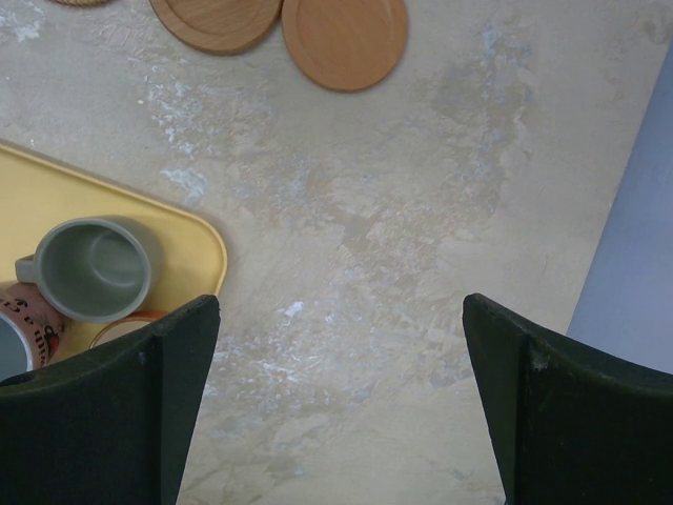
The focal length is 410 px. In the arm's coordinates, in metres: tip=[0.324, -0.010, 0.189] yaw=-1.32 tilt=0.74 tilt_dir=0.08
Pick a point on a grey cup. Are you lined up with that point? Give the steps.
Grey cup: pixel (95, 267)
Spot straight below the gripper: (307, 242)
Error right in the image ≈ -0.152 m
Error up in the image ≈ -0.013 m
Image right, in the arm's axes = (cos(yaw), sin(yaw)) = (cos(-1.32), sin(-1.32)) = (0.248, -0.969)
Image up, in the arm's axes = (-sin(yaw), cos(yaw)) = (0.969, 0.248)
Move = error right · image right + error up · image up = -0.152 · (0.248, -0.969) + (-0.013) · (0.969, 0.248) = (-0.050, 0.144) m
Target = tip + move = (0.324, -0.010) + (-0.050, 0.144) = (0.274, 0.134) m
Distance to move = √((-0.050)² + 0.144²) = 0.152 m
Lined up (within 0.02 m)? 0.152 ≥ 0.02, so no
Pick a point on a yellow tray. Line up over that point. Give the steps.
Yellow tray: pixel (45, 194)
Spot straight below the gripper: (307, 242)
Error right in the image ≈ -0.182 m
Error up in the image ≈ 0.039 m
Image right, in the arm's axes = (cos(yaw), sin(yaw)) = (cos(-1.32), sin(-1.32)) = (0.248, -0.969)
Image up, in the arm's axes = (-sin(yaw), cos(yaw)) = (0.969, 0.248)
Move = error right · image right + error up · image up = -0.182 · (0.248, -0.969) + 0.039 · (0.969, 0.248) = (-0.007, 0.186) m
Target = tip + move = (0.324, -0.010) + (-0.007, 0.186) = (0.317, 0.176) m
Distance to move = √((-0.007)² + 0.186²) = 0.186 m
Already lined up (within 0.02 m)? 0.186 ≥ 0.02, so no
